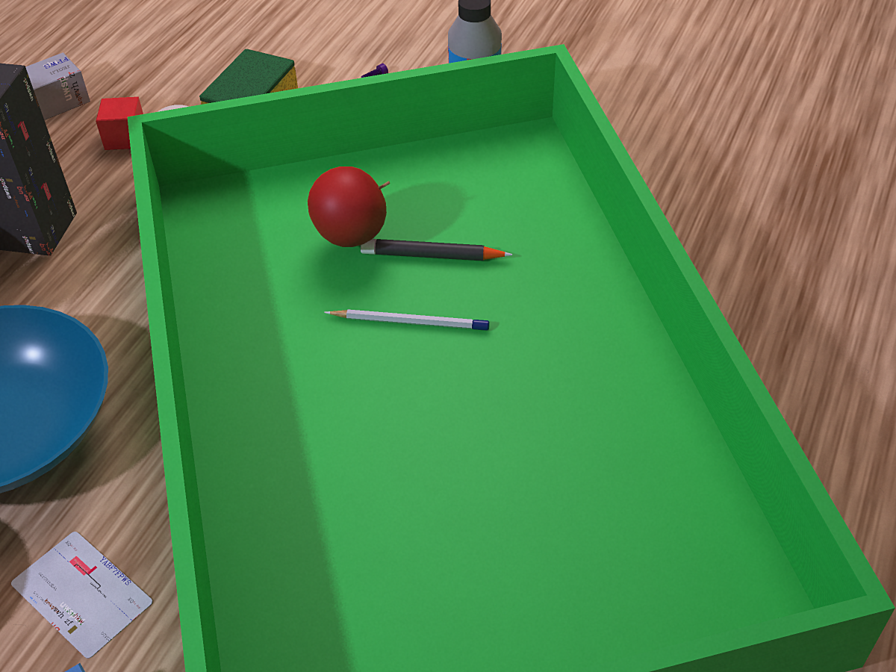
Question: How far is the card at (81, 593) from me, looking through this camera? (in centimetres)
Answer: 74.4

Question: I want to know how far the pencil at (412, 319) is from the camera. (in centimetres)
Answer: 89.4

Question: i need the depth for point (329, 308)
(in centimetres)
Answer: 91.4

